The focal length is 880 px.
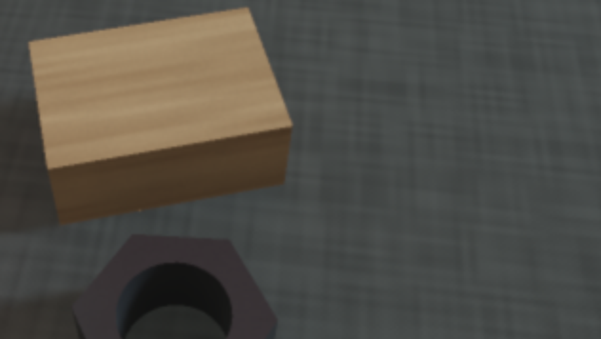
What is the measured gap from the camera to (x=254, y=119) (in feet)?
0.471

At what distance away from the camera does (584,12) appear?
190 millimetres

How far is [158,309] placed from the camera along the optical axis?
14.0 centimetres

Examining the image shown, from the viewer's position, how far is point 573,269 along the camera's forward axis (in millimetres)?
152

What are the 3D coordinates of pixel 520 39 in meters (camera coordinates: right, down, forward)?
(0.044, -0.026, 0.184)

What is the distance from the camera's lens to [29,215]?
0.147 metres

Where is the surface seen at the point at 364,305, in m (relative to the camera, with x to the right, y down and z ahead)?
(0.010, 0.022, 0.144)

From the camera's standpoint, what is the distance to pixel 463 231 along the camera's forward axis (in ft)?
0.507

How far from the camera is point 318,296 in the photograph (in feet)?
0.473

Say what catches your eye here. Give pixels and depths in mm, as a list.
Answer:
- nut (168,285): 135 mm
- block (158,115): 142 mm

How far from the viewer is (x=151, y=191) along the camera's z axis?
147 millimetres
